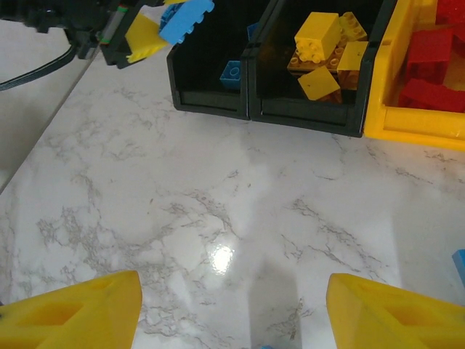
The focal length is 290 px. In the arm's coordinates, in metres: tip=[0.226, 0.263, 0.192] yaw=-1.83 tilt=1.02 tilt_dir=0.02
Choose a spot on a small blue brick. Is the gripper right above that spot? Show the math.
Small blue brick: pixel (229, 79)
Spot straight below the gripper: (325, 321)
Error right in the image ≈ -0.069 m
Error up in the image ≈ 0.272 m
Image right, in the arm's axes = (cos(yaw), sin(yaw)) = (cos(-1.83), sin(-1.83)) = (-0.256, -0.967)
Image up, in the arm's axes = (-sin(yaw), cos(yaw)) = (0.967, -0.256)
Move = error right × image right + error up × image up = -0.069 × (-0.256, -0.967) + 0.272 × (0.967, -0.256) = (0.281, -0.003) m
Target = tip + move = (0.226, 0.263) + (0.281, -0.003) = (0.507, 0.260) m
Length of the move = √(0.281² + (-0.003)²) = 0.281 m
Lined up (within 0.02 m)? 0.281 ≥ 0.02, so no
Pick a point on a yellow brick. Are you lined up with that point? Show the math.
Yellow brick: pixel (317, 38)
Spot straight below the gripper: (325, 321)
Error right in the image ≈ 0.042 m (measured parallel to the ground, though from here the point appears left of the landing spot)
Error up in the image ≈ 0.254 m
Image right, in the arm's axes = (cos(yaw), sin(yaw)) = (cos(-1.83), sin(-1.83)) = (-0.256, -0.967)
Image up, in the arm's axes = (-sin(yaw), cos(yaw)) = (0.967, -0.256)
Move = error right × image right + error up × image up = 0.042 × (-0.256, -0.967) + 0.254 × (0.967, -0.256) = (0.235, -0.106) m
Target = tip + move = (0.226, 0.263) + (0.235, -0.106) = (0.461, 0.157) m
Length of the move = √(0.235² + (-0.106)²) = 0.258 m
Lined up (within 0.02 m)? 0.258 ≥ 0.02, so no
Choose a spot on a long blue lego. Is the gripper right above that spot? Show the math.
Long blue lego: pixel (179, 17)
Spot straight below the gripper: (325, 321)
Error right in the image ≈ -0.071 m
Error up in the image ≈ 0.247 m
Image right, in the arm's axes = (cos(yaw), sin(yaw)) = (cos(-1.83), sin(-1.83)) = (-0.256, -0.967)
Image up, in the arm's axes = (-sin(yaw), cos(yaw)) = (0.967, -0.256)
Move = error right × image right + error up × image up = -0.071 × (-0.256, -0.967) + 0.247 × (0.967, -0.256) = (0.257, 0.005) m
Target = tip + move = (0.226, 0.263) + (0.257, 0.005) = (0.483, 0.268) m
Length of the move = √(0.257² + 0.005²) = 0.257 m
Lined up (within 0.02 m)? 0.257 ≥ 0.02, so no
